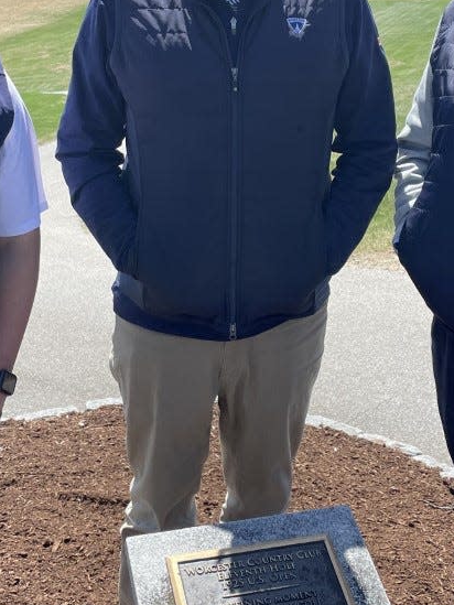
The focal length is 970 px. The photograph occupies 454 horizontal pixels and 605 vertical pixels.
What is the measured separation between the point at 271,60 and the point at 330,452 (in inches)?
103

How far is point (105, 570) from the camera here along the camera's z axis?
4089 mm

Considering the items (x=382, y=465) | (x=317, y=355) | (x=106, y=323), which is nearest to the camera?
(x=317, y=355)

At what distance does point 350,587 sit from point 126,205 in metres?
1.30

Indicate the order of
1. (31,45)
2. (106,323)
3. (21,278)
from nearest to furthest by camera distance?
(21,278) < (106,323) < (31,45)

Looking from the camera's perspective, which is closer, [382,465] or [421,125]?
[421,125]

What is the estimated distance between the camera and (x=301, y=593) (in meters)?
2.74

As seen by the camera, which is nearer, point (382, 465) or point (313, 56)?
point (313, 56)

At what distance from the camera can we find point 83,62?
3.05 meters

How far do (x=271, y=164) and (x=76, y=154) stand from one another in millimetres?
649

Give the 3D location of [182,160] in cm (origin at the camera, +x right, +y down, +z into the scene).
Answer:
(-13, -43, 290)

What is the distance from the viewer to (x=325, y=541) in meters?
2.87

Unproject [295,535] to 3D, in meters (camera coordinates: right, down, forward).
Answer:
(0.20, 0.66, 2.88)

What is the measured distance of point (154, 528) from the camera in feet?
11.0

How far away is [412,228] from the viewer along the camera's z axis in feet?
9.35

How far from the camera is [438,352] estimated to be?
9.96ft

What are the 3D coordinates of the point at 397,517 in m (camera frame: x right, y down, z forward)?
(0.76, 0.95, 4.46)

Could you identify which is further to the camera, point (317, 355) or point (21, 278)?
point (317, 355)

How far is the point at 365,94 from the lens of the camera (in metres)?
3.08

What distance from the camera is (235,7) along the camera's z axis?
2.89 metres

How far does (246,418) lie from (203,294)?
52 centimetres

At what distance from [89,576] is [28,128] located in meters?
2.07

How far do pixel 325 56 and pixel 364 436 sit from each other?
8.89ft
